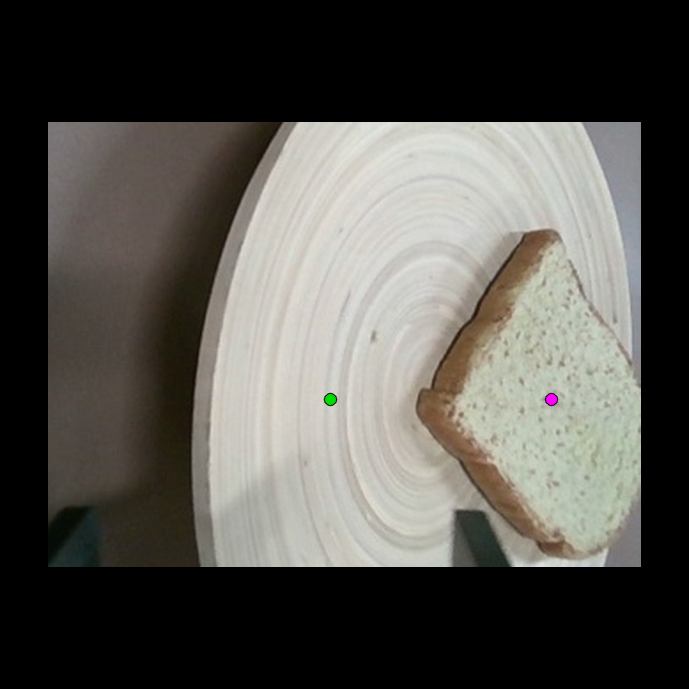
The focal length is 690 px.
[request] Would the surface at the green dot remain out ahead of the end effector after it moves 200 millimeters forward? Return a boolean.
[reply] False
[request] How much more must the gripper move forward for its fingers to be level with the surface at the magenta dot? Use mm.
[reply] 165
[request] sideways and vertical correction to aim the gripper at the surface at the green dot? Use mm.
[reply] 15 right; 18 up
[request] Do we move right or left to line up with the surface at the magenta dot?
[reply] right
